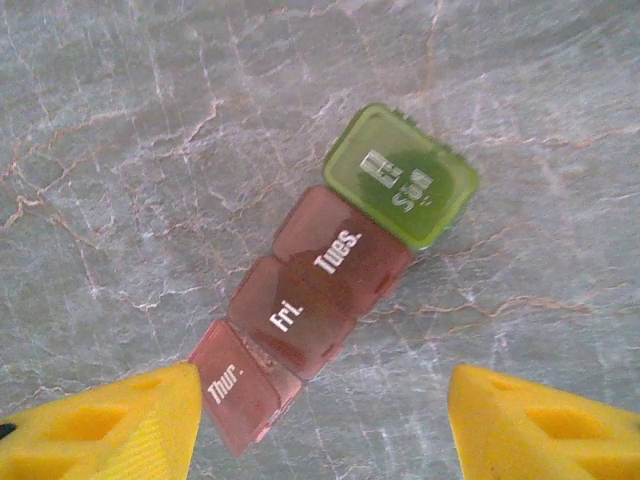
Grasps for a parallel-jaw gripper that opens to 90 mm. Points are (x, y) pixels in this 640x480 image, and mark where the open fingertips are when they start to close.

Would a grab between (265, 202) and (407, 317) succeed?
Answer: Yes

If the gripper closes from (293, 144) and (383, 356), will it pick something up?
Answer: Yes

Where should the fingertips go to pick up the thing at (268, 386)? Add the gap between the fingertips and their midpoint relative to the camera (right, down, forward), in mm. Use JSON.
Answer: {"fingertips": [[255, 220], [391, 327]], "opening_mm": 63, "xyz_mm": [-1, 13, 142]}

